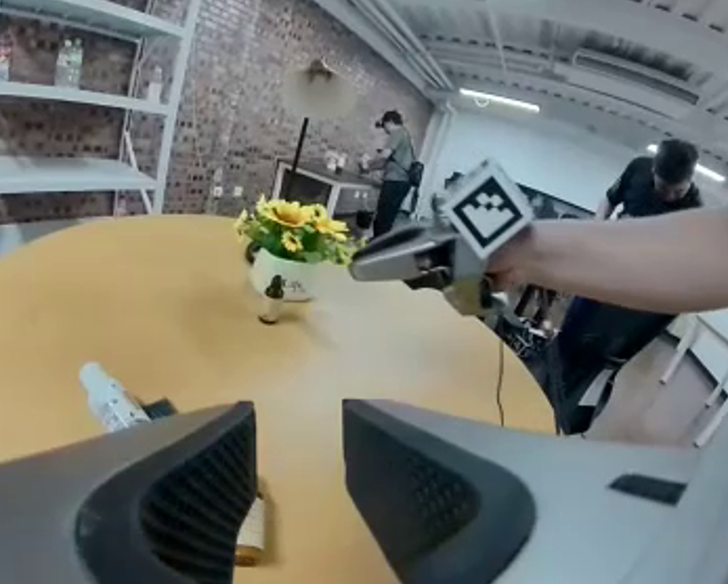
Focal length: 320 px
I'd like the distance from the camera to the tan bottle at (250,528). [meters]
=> 0.21
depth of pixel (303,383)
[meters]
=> 0.41
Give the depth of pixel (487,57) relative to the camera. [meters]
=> 3.65
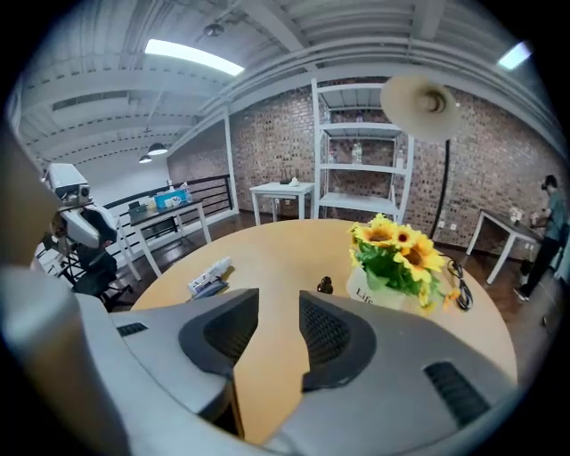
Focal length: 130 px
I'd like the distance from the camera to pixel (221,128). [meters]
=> 2.88
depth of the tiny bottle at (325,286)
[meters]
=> 0.22
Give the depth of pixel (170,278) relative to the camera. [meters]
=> 0.33
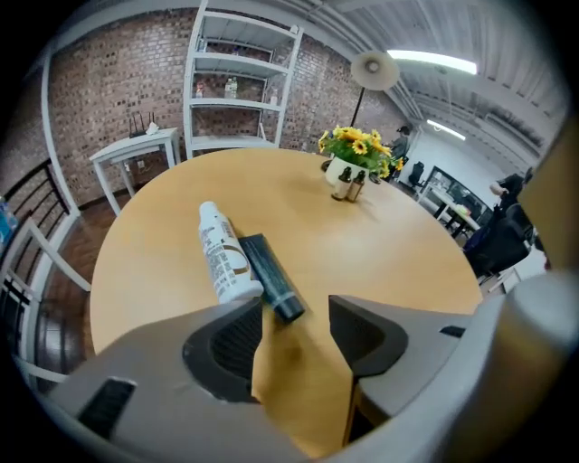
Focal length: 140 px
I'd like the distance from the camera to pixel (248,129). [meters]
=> 1.70
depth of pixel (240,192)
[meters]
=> 0.26
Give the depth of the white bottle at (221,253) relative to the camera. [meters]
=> 0.11
